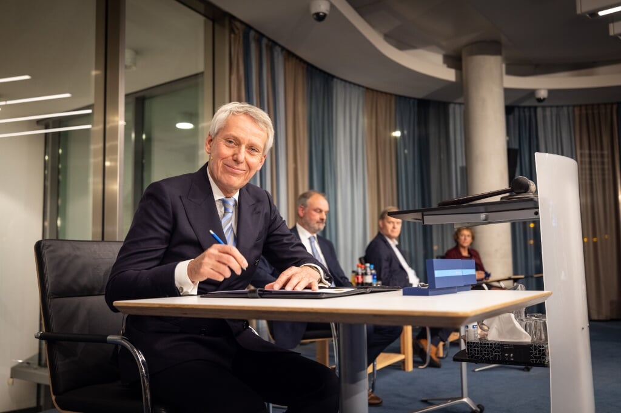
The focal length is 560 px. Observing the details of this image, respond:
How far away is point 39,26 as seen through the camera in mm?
3350

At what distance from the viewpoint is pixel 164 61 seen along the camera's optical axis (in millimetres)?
4348

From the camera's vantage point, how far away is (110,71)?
3791 mm

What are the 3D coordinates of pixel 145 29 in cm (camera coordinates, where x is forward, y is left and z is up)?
(419, 123, 132)

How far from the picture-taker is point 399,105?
7445 millimetres

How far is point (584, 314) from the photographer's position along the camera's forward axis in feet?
6.18

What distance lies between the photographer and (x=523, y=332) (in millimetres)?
1846

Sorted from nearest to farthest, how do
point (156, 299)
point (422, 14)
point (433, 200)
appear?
point (156, 299), point (422, 14), point (433, 200)

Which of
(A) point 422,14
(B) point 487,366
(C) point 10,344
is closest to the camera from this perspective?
(C) point 10,344

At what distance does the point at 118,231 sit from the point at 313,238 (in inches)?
52.6

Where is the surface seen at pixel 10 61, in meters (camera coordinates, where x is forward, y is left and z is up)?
(3.15, 1.69, 0.82)

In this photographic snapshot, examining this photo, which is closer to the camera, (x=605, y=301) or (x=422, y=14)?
(x=422, y=14)

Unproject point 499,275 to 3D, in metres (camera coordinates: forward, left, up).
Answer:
(6.17, -2.07, -0.76)

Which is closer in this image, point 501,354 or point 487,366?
point 501,354

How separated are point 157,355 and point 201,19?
391 centimetres

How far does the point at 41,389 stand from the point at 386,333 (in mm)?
2101

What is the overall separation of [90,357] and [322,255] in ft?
8.22

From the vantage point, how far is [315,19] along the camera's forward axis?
478 cm

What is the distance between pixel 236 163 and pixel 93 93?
8.00ft

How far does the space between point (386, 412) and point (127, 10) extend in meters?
3.21

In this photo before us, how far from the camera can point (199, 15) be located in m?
4.75

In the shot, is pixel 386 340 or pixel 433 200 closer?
pixel 386 340

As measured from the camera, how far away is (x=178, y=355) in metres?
1.46
